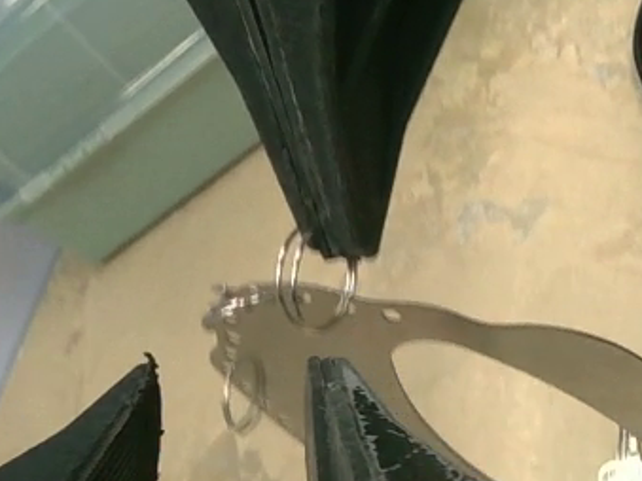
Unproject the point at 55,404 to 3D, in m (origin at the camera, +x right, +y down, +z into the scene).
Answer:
(-0.211, 0.130, 0.637)

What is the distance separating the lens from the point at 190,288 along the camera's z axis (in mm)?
624

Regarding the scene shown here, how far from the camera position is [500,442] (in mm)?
419

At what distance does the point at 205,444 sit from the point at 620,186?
11.79 inches

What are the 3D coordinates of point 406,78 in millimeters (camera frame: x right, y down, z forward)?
(17, -33, 167)

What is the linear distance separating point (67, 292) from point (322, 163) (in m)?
0.613

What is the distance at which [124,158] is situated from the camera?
626 millimetres

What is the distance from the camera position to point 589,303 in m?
0.435

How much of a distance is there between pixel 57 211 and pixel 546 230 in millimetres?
377

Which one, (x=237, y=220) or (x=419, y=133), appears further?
(x=237, y=220)

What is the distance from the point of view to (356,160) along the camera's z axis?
0.154 metres

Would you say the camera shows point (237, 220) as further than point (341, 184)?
Yes

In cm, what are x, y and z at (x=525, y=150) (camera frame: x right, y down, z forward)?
(12.8, -5.7, 51.8)

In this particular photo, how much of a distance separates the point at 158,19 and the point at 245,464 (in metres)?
0.313

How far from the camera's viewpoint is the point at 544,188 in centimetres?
49.4

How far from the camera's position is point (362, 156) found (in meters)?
0.156

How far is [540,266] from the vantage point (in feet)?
1.525

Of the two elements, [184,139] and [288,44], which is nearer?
[288,44]

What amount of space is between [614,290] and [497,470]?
0.112 meters

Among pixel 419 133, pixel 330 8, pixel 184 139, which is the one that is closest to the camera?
pixel 330 8

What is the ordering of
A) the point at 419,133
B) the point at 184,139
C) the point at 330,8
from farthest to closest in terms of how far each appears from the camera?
the point at 184,139
the point at 419,133
the point at 330,8

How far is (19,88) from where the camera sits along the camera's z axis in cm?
58.0

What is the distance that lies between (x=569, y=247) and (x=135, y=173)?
34.3cm
